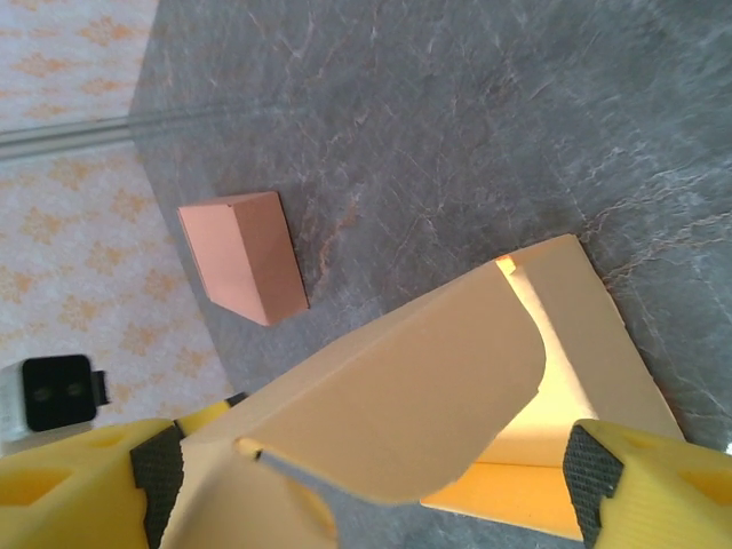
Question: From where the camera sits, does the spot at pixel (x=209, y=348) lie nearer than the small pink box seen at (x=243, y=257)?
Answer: No.

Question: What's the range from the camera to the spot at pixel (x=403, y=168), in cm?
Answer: Somewhere near 23.4 cm.

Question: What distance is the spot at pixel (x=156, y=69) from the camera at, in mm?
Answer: I'd say 489 mm.

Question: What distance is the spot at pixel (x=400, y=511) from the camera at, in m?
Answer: It's roughly 0.383 m from the lens.

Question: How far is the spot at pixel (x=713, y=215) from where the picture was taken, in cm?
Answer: I'd estimate 13.4 cm.

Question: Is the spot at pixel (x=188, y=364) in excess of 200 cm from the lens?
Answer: No.

